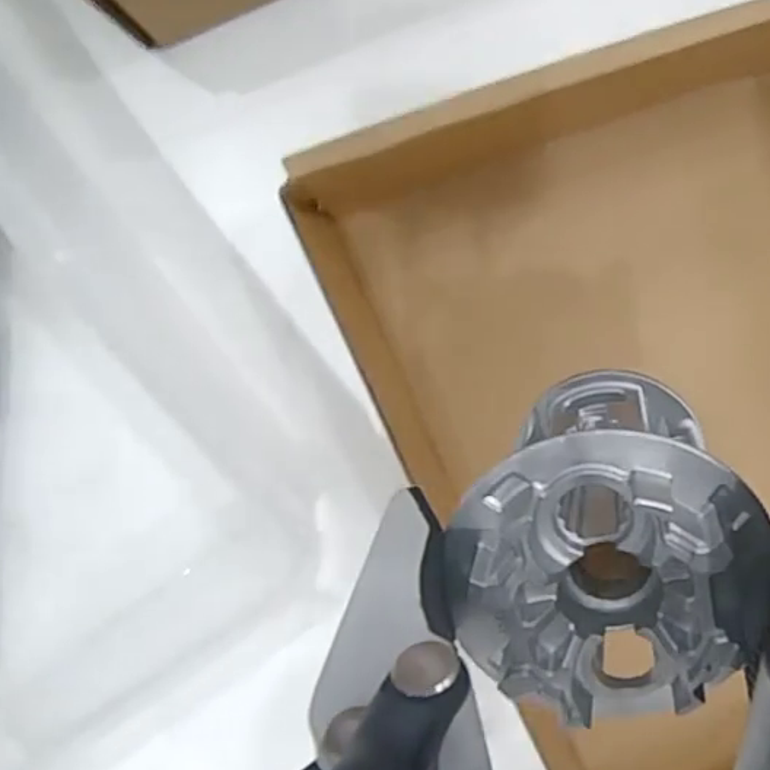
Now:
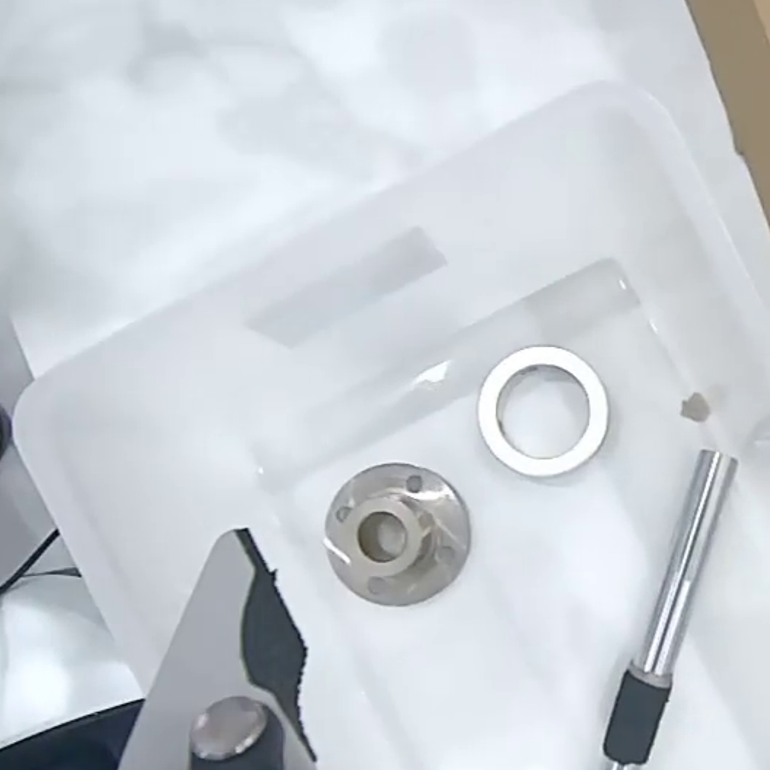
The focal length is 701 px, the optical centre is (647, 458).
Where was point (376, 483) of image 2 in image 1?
out of view
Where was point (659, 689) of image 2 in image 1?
out of view
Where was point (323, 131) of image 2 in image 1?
out of view
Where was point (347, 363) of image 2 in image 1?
out of view
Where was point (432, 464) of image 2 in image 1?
out of view
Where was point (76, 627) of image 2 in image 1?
out of view
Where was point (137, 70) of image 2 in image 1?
out of view
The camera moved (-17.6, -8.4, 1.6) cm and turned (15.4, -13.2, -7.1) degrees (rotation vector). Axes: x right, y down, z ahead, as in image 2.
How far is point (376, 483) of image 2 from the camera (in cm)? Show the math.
Match in image 1: out of view, so can't triangulate
Depth by eye: about 26.0 cm
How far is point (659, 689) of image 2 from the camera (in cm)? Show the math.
Match in image 1: out of view, so can't triangulate
Depth by eye: about 26.4 cm
